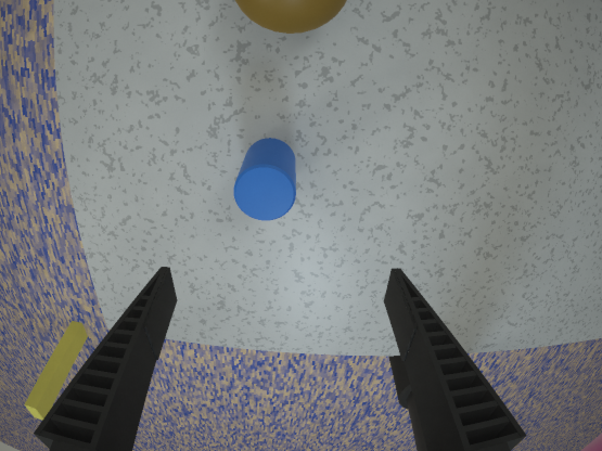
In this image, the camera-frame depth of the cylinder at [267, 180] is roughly 200 mm.
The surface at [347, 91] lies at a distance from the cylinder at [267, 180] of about 87 mm.
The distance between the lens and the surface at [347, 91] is 227 mm.
